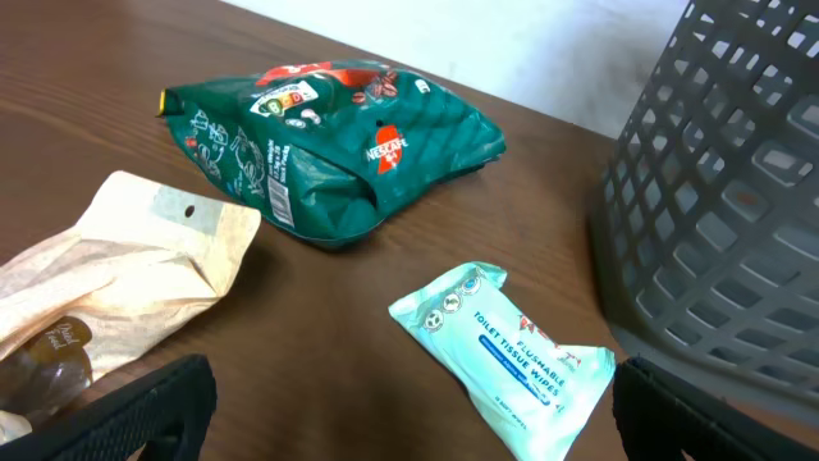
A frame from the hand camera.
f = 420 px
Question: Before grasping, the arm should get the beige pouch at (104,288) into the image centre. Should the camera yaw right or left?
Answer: Left

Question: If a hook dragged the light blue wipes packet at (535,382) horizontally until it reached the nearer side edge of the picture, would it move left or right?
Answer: Right

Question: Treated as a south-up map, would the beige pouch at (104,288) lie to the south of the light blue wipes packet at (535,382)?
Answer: Yes

